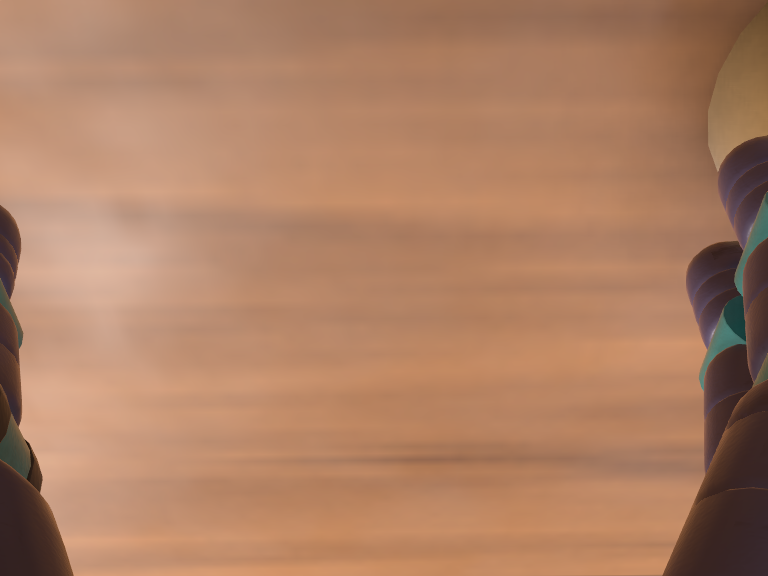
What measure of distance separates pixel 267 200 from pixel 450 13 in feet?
0.209

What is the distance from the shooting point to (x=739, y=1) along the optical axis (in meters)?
0.153

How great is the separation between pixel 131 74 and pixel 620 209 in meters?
0.123

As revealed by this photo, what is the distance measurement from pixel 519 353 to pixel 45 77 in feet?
0.476

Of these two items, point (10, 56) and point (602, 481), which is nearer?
point (10, 56)

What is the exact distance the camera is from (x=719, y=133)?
6.47 inches

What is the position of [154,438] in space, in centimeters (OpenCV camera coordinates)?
(-7.6, 5.0, 23.9)

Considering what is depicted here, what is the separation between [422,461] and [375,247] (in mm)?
91

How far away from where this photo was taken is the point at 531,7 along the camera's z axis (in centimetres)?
15.4

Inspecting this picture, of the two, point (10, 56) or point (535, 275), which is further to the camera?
point (535, 275)

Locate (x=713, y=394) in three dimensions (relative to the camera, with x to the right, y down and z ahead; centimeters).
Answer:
(4.5, 1.5, 9.9)

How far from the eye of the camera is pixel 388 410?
0.759 ft

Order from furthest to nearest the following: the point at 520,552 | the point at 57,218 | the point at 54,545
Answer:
the point at 520,552
the point at 57,218
the point at 54,545

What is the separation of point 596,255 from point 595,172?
0.084 feet

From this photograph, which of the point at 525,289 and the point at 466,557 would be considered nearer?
the point at 525,289

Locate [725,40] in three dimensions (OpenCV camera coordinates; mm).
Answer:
(75, -54, 158)

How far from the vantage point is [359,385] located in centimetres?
22.4

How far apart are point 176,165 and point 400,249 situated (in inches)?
2.39

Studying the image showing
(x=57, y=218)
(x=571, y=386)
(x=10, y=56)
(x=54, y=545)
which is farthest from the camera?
(x=571, y=386)

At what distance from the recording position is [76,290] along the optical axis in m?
0.200

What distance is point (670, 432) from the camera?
23.9 centimetres

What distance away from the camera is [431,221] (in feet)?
0.614

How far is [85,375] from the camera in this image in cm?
22.0
